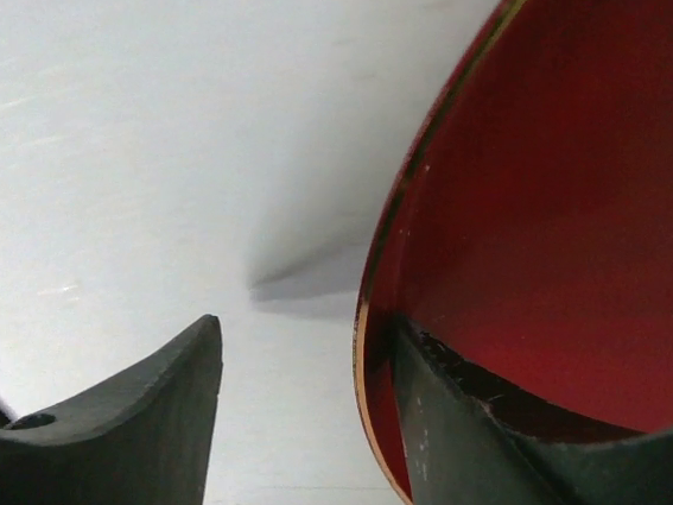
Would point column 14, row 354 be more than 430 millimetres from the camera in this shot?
No.
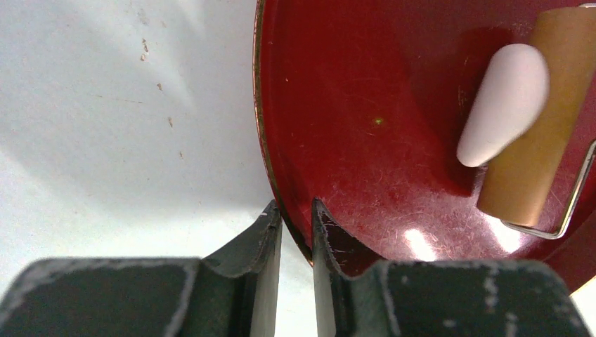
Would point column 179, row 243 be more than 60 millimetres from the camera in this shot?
Yes.
